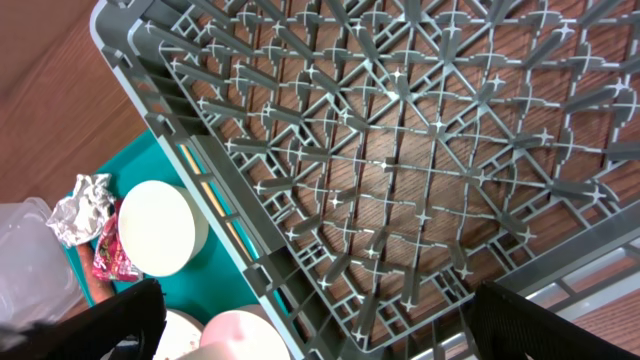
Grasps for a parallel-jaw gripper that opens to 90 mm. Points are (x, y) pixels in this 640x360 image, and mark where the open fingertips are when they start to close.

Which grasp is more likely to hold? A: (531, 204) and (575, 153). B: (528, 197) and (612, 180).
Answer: B

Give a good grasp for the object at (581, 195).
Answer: [[562, 170], [571, 210]]

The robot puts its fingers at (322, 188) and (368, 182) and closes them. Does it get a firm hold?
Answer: No

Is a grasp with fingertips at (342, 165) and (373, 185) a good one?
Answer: No

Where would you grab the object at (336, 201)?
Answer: [[341, 181], [350, 212]]

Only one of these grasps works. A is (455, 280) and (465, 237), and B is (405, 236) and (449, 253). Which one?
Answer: A

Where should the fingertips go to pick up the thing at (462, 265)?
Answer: [[449, 274], [457, 239]]

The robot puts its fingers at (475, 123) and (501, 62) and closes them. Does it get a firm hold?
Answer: Yes

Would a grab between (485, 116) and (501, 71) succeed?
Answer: Yes

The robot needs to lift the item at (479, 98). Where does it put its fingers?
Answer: [[474, 125], [496, 60]]

